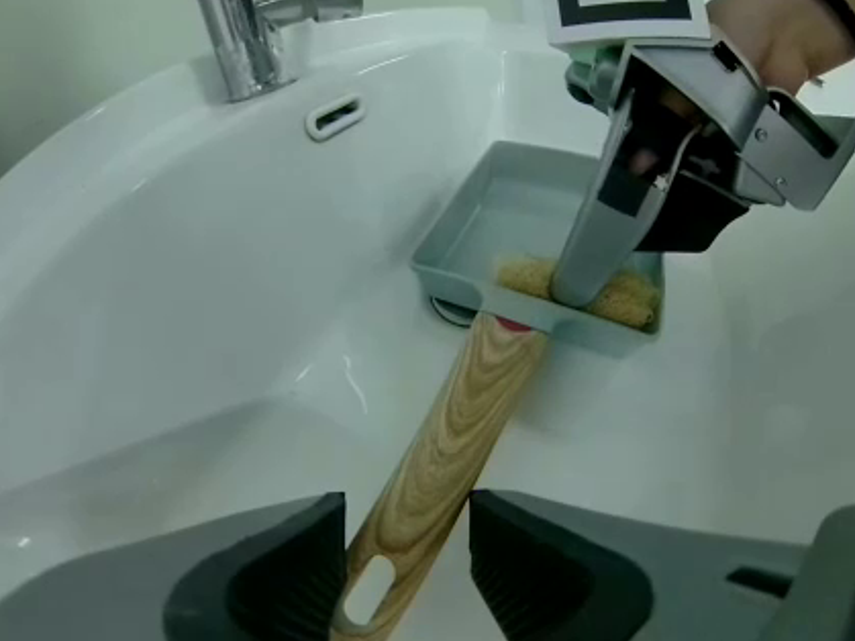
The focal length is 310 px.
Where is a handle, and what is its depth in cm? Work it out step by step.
Position in the image: (441, 450)
Endpoints: (392, 475), (460, 513)
Span in the image = √((460 - 392)² + (513 - 475)²) = 78 px
Physical span ≈ 2.8 cm
Depth = focal length · physical span / span in the image = 310 · 2.8 / 78 = 11.1 cm
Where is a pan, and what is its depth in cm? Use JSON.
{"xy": [533, 223], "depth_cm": 25.3}
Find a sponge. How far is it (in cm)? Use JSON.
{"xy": [623, 301], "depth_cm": 14.7}
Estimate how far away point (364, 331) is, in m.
0.211
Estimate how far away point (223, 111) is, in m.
0.145
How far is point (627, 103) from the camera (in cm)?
8.9
